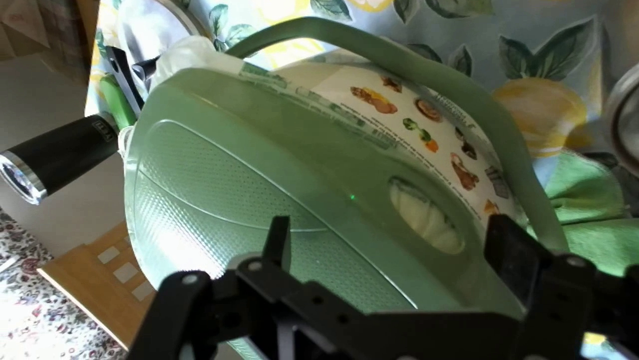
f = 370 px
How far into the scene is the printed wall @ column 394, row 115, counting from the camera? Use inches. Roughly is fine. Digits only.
8
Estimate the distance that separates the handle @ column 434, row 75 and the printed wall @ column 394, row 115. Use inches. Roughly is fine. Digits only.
2
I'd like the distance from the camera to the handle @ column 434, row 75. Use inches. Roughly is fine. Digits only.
9
